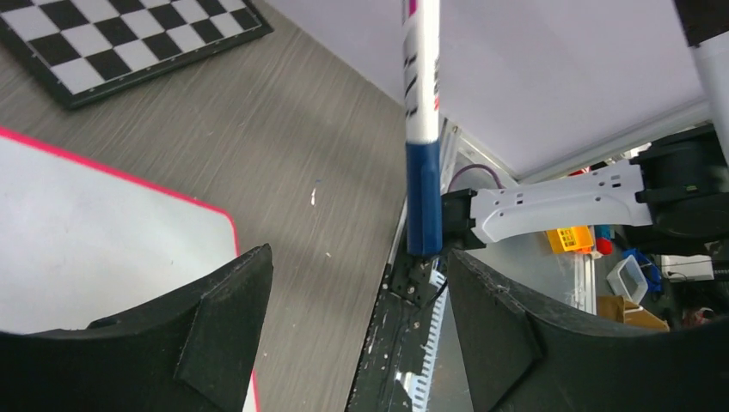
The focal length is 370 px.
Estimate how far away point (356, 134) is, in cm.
64.8
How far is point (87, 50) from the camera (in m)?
0.43
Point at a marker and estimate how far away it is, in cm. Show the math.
Position in the image: (419, 182)
Endpoints: (406, 128), (438, 127)
Size in the image = √((438 − 406)² + (128 − 127)²) = 32 px
Real size ≈ 1.0 cm
Distance from the camera = focal length × real size ÷ size in the image = 370 × 1.0 ÷ 32 = 11.6 cm
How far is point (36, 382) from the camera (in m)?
0.05
